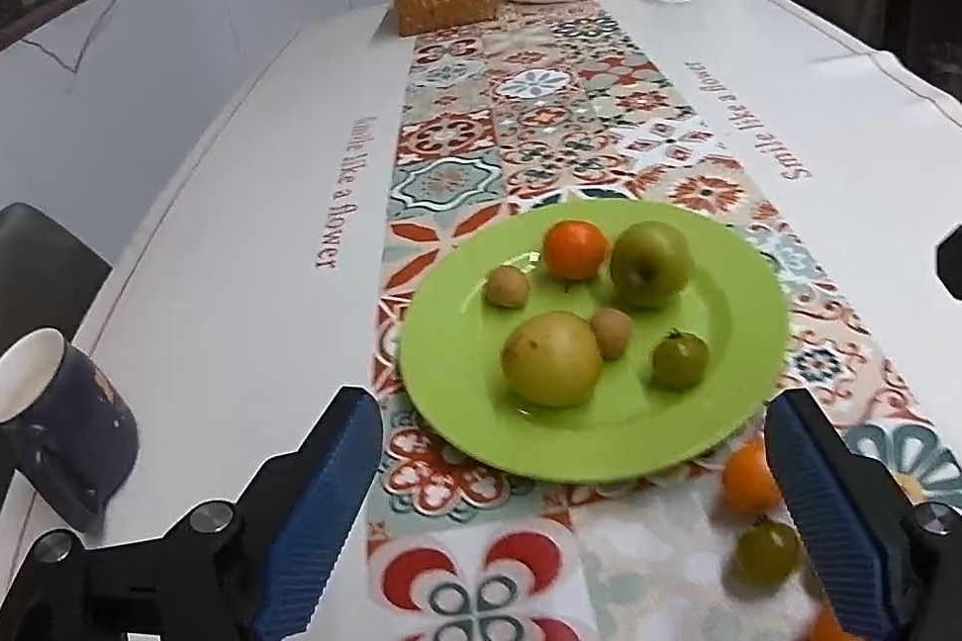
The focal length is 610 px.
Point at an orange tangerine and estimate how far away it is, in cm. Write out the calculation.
Position in the image: (576, 248)
Edges: (566, 282), (582, 221)
Size in the image = sqrt((582 - 566)^2 + (282 - 221)^2) = 63 px
Actual size ≈ 3.9 cm
Depth = focal length * actual size / size in the image = 610 * 3.9 / 63 = 37.8 cm
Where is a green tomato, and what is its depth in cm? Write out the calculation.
Position in the image: (680, 359)
Edges: (680, 331), (680, 392)
Size in the image = 392 - 331 = 61 px
Actual size ≈ 3.1 cm
Depth = focal length * actual size / size in the image = 610 * 3.1 / 61 = 31.0 cm
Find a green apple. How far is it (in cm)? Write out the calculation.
Position in the image: (652, 263)
Edges: (639, 222), (660, 308)
Size in the image = sqrt((660 - 639)^2 + (308 - 222)^2) = 89 px
Actual size ≈ 5.0 cm
Depth = focal length * actual size / size in the image = 610 * 5.0 / 89 = 34.3 cm
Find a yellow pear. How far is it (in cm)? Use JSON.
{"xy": [553, 372], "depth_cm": 28.4}
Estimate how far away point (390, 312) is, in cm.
39.1
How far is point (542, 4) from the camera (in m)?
0.962
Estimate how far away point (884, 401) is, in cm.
28.9
